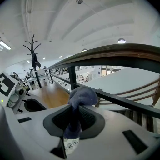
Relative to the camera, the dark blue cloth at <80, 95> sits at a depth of 11 centimeters.
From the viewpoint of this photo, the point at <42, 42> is 283 centimeters away.
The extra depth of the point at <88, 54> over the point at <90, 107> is 11 centimeters.
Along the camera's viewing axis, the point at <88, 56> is 21 centimeters out.
